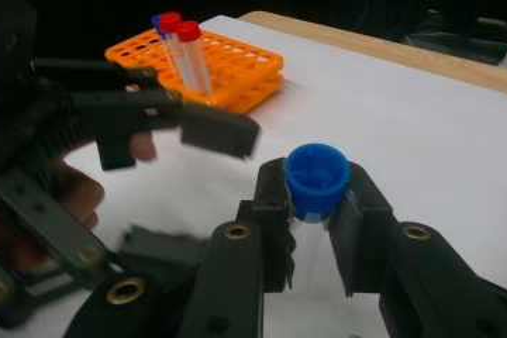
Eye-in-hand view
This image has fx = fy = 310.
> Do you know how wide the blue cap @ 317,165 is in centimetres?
1.7 cm
